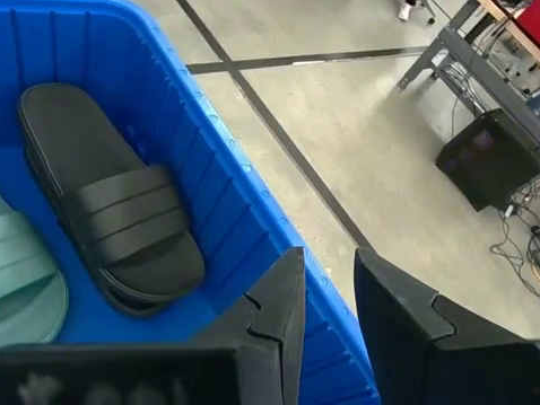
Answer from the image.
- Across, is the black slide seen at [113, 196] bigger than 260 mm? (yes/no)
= no
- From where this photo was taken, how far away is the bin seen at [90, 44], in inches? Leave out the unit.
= 16.0
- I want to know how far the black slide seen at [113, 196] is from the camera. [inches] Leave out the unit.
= 14.1
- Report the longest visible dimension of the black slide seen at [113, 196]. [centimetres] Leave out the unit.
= 27.5
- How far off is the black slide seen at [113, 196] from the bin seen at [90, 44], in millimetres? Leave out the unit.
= 184
